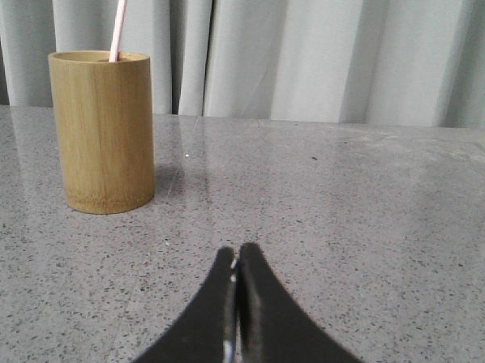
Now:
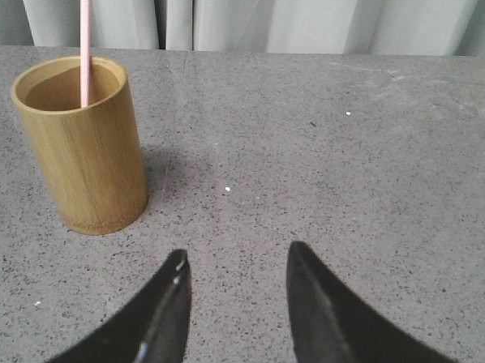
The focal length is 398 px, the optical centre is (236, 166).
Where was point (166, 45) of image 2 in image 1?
[179, 110]
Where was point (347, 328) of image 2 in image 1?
on the gripper
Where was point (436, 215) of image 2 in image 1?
[443, 216]
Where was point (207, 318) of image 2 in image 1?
hidden
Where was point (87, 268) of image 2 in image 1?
[88, 235]
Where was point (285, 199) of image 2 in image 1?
[289, 200]
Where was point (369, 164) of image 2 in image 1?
[371, 183]
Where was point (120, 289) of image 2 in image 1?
[120, 250]
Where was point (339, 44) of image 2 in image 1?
[334, 116]
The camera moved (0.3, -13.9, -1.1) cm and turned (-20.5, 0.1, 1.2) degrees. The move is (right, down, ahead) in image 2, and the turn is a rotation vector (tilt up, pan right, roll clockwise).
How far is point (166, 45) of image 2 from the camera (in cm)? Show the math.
Match in image 1: (179, 110)
Lens distortion: small
Corrected for the turn = (179, 110) rotated by (20.5, -0.1, -1.2) degrees = (168, -49)
Parallax in y = -49 - 45 = -94 px
Pixels from centre = -49 - 166 = -215 px
Depth = (focal length * move down - pixels from centre * move ahead) / parallax = (398 * (-13.9) - (-215) * (-1.1)) / (-94) = (-5532.2 - 236.5) / (-94) = -5768.7 / (-94) = 61.4 cm
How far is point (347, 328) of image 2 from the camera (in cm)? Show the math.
Match in image 1: it moves with the camera, so can't triangulate
Estimated depth ~ 7.1 cm
